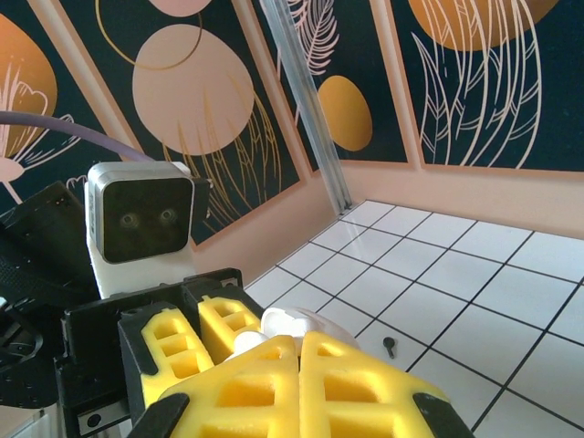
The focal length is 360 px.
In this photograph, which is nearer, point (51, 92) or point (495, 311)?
point (495, 311)

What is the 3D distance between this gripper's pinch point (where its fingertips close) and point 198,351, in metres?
0.063

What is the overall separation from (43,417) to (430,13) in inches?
37.68

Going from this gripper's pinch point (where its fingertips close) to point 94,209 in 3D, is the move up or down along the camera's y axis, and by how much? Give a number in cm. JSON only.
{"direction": "up", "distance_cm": 4.0}

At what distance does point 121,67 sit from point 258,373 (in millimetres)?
731

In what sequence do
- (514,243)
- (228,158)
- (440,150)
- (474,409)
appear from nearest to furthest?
1. (474,409)
2. (514,243)
3. (440,150)
4. (228,158)

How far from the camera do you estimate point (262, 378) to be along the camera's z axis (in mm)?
70

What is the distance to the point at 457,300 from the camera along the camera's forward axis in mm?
540

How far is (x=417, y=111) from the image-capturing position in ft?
2.216

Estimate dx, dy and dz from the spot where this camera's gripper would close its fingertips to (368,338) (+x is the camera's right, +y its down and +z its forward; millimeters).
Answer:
(113, 140, 447)

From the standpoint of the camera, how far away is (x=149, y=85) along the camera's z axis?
2.251 feet

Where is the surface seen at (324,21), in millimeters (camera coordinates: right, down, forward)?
(66, -408, 726)

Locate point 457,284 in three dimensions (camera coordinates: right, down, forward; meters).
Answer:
(0.263, 0.097, 0.569)

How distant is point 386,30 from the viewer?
633mm

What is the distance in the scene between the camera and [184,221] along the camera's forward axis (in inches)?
7.00

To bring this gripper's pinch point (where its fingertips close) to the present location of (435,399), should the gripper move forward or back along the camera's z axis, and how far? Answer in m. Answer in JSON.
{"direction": "back", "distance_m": 0.032}

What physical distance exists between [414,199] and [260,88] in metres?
0.428

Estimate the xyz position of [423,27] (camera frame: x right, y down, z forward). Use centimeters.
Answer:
(21.4, -31.6, 57.9)

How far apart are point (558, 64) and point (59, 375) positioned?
0.615m

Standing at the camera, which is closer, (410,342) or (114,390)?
(114,390)

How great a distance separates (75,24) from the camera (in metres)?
0.607

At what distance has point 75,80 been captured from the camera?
619 millimetres

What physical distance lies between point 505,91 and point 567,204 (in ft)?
0.655

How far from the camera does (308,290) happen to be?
0.694m

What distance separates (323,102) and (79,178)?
0.547m

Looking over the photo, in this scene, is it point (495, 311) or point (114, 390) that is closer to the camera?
point (114, 390)

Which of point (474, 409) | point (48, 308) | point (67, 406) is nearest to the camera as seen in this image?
point (67, 406)
